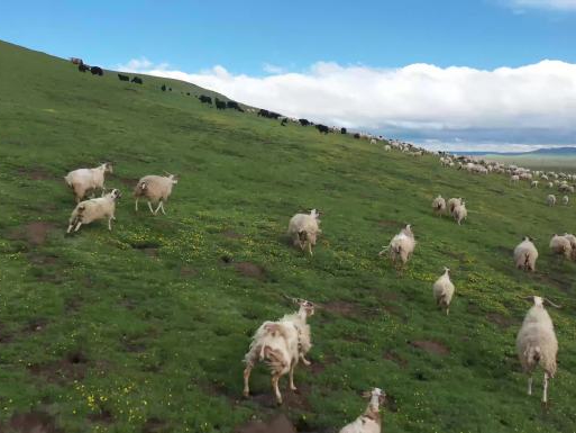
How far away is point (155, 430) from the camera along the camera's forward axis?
11.8 meters

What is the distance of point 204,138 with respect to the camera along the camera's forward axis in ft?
191

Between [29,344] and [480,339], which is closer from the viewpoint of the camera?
[29,344]

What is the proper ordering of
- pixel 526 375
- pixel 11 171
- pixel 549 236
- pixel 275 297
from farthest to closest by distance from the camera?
1. pixel 549 236
2. pixel 11 171
3. pixel 275 297
4. pixel 526 375

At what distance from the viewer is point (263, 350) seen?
13.1m

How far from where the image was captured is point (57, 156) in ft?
124

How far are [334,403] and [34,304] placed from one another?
10.4 meters

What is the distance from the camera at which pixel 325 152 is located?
68.4 m

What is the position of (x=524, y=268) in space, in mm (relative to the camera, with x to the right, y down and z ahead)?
(15737, 3430, 32581)

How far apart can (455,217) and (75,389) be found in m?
37.5

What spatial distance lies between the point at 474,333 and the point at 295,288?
7.92 meters

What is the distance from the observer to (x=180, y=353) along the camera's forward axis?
1522 centimetres

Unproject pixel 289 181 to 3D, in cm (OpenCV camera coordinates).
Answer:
(12, -333, 4732)

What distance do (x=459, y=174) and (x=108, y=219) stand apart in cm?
6215

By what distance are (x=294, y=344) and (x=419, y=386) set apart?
4.82 metres

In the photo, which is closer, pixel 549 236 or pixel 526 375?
pixel 526 375

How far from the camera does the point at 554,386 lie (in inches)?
688

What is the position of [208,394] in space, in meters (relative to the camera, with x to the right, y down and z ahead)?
(-2.18, 4.85, 13.53)

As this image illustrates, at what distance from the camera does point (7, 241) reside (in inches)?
854

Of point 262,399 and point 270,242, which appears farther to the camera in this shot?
point 270,242

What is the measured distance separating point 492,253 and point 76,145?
34.7 m

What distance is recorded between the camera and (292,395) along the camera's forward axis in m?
14.1

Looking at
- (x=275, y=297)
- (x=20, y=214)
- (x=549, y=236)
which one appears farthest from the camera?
(x=549, y=236)
